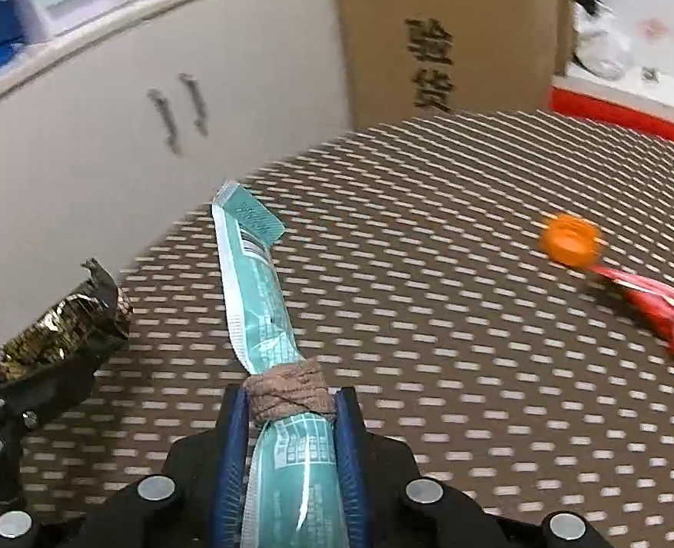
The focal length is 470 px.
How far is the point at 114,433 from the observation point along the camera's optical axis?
18.4cm

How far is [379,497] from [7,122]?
66.2 centimetres

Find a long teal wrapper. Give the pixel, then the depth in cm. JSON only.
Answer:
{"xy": [267, 301], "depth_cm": 13.9}

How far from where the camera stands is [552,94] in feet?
3.710

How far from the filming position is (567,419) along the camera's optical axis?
0.559ft

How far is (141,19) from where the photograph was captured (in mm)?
621

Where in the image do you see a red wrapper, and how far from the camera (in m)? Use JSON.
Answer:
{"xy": [666, 313], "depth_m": 0.181}

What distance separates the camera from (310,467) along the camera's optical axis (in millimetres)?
101

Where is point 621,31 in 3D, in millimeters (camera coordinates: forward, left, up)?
(1114, -880, 731)

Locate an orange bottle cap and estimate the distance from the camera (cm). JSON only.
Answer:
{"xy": [570, 241], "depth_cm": 22.7}

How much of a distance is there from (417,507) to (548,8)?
1108 millimetres

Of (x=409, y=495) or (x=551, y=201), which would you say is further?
(x=551, y=201)

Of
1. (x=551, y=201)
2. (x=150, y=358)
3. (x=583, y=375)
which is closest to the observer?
(x=583, y=375)

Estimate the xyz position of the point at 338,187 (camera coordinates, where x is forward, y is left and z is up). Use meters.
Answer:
(0.299, -0.001, 0.055)

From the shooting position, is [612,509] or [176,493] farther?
[612,509]

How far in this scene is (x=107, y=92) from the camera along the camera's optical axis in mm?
622

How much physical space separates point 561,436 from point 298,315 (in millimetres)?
131

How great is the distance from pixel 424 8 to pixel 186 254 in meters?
0.861

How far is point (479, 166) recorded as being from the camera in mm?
301

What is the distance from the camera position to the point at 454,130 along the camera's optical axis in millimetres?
336
